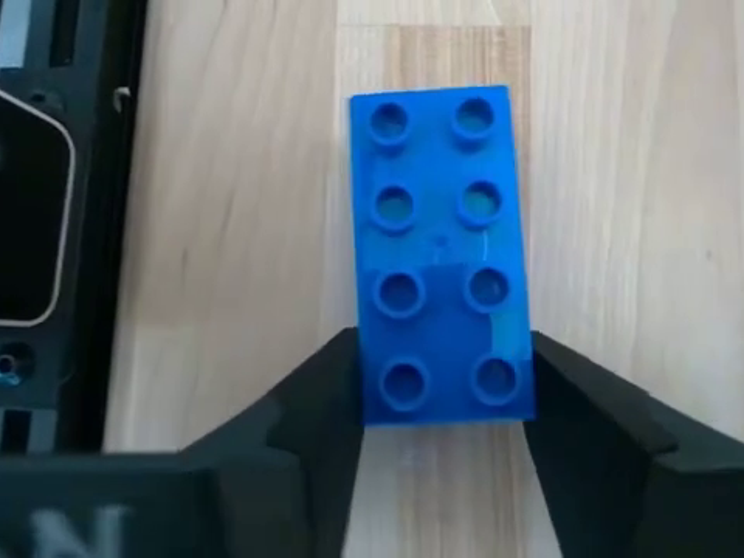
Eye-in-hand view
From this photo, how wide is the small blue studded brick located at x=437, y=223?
3.1 cm
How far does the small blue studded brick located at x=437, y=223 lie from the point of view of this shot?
9.4 cm
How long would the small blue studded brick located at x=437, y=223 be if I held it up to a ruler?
6.1 cm
